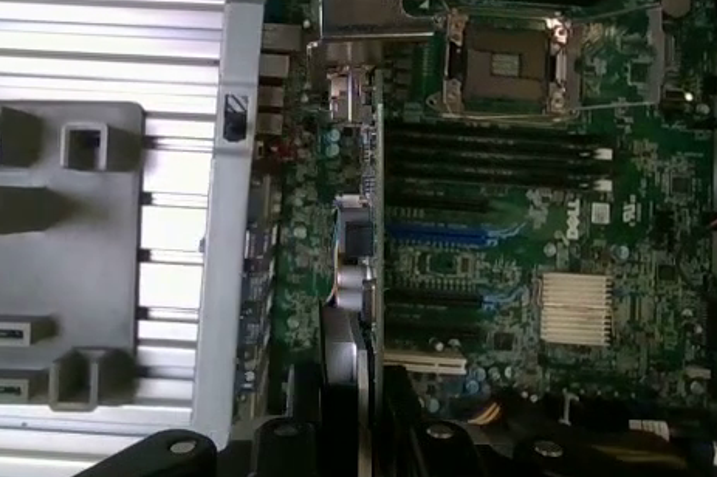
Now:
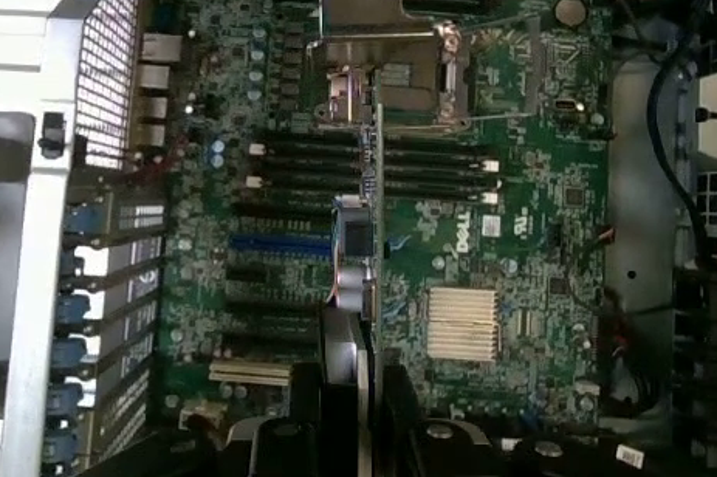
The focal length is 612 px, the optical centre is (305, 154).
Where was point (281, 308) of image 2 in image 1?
[395, 295]
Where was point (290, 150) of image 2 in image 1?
[403, 140]
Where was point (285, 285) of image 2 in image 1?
[399, 272]
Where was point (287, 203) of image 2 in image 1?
[400, 191]
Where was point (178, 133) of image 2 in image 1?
[292, 123]
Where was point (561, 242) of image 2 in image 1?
[669, 229]
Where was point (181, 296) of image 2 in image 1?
[297, 283]
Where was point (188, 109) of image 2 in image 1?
[303, 98]
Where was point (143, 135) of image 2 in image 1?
[262, 124]
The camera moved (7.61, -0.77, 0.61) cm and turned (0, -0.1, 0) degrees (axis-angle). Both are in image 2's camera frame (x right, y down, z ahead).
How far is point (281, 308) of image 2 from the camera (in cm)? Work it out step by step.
Same point in image 1: (395, 295)
Lens distortion: small
With the camera's turn undone = (395, 295) rotated by (0, 0.1, 0) degrees = (396, 295)
Parallax in x = 396 - 281 = 115 px
Pixels from centre = 396 - 305 = 91 px
Depth = (focal length * move right - pixels from centre * move ahead) / parallax = (612 * 7.61 - 91 * 0.61) / 115 = (4657.32 - 55.51) / 115 = 4601.81 / 115 = 40.0 cm
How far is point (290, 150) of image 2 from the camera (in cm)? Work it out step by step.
Same point in image 1: (403, 140)
Lens distortion: small
With the camera's turn undone = (403, 140) rotated by (0, 0.1, 0) degrees = (404, 140)
Parallax in x = 404 - 290 = 114 px
Pixels from centre = 404 - 305 = 99 px
Depth = (focal length * move right - pixels from centre * move ahead) / parallax = (612 * 7.61 - 99 * 0.61) / 114 = (4657.32 - 60.39) / 114 = 4596.93 / 114 = 40.3 cm
